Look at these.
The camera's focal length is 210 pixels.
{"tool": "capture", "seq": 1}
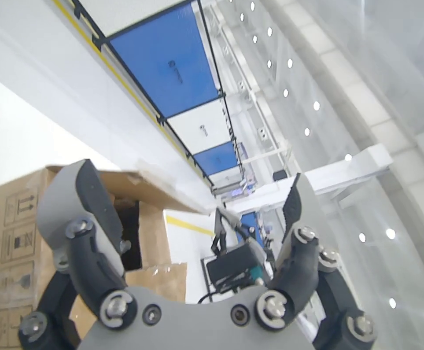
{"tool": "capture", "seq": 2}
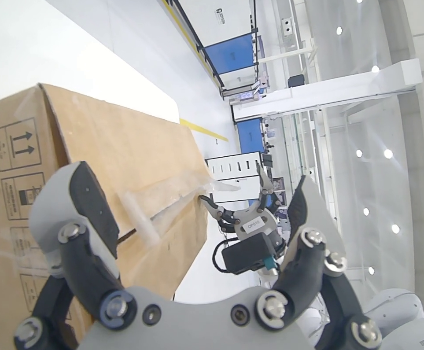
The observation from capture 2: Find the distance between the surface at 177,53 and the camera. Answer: About 2.67 m.
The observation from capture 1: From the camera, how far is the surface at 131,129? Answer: That's 2.26 m.
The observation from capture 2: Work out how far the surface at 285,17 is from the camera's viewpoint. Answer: 5.40 m.
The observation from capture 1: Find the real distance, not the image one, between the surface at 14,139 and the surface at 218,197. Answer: approx 6.34 m
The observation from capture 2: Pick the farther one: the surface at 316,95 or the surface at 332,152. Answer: The surface at 332,152.
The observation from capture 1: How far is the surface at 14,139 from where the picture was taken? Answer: About 0.34 m from the camera.
